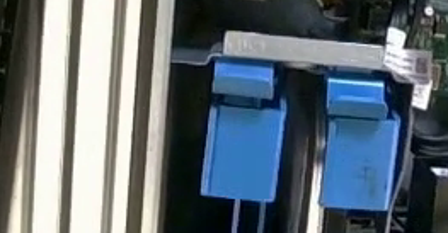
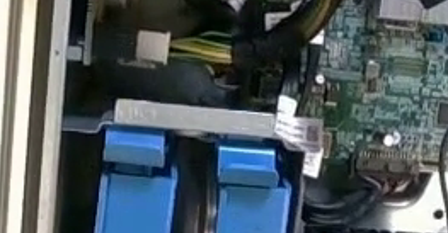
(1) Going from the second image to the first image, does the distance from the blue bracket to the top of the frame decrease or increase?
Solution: Decrease.
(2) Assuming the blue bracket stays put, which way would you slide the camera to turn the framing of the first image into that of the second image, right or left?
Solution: Right.
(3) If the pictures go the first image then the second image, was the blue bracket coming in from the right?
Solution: Yes.
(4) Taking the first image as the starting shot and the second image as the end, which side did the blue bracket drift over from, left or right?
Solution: Right.
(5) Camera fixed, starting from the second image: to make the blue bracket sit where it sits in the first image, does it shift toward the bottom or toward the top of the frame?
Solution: Toward the top.
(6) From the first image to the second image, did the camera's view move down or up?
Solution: Up.
